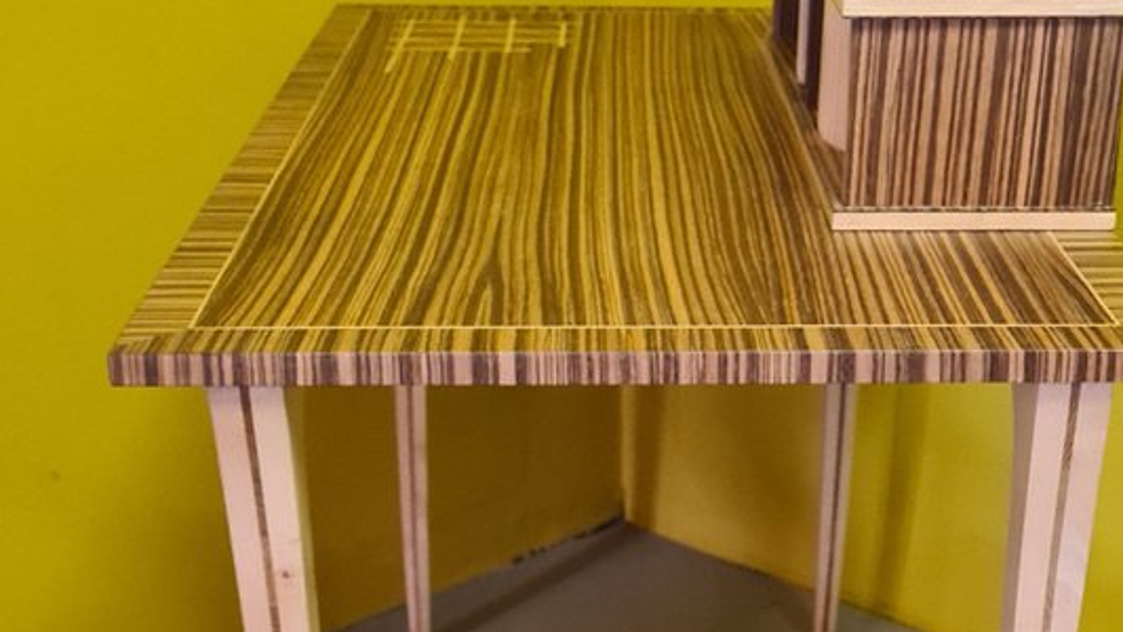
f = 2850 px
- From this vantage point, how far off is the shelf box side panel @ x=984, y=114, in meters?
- 1.97m.
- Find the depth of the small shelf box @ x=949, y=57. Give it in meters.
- 1.95m.
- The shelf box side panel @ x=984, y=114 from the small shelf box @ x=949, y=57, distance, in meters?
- 0.05m.
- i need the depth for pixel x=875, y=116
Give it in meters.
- 1.97m.
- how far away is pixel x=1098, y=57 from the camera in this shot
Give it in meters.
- 1.95m.
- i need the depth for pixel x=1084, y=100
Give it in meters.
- 1.97m.
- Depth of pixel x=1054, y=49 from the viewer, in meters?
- 1.94m.
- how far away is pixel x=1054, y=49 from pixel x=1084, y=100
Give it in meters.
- 0.05m.
